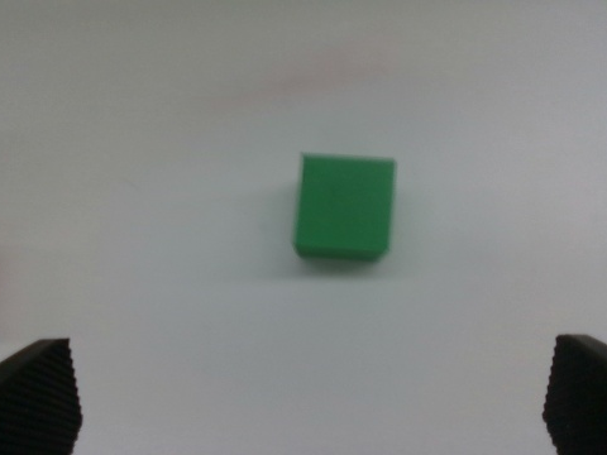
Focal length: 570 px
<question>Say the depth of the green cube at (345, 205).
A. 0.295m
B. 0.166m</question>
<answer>A. 0.295m</answer>
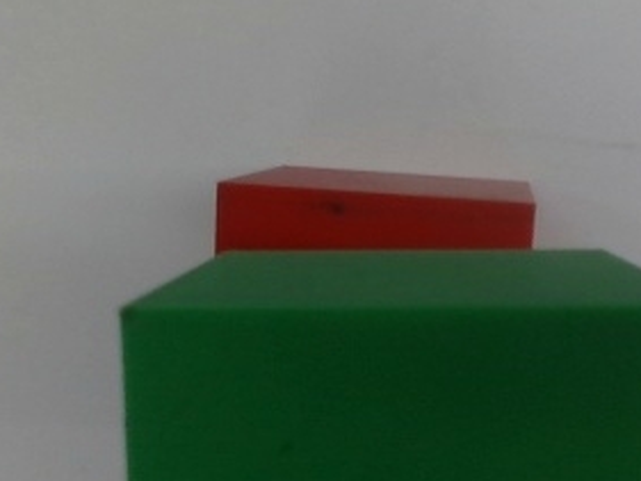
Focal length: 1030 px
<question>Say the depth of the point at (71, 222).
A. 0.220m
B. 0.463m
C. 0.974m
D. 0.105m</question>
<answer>A. 0.220m</answer>
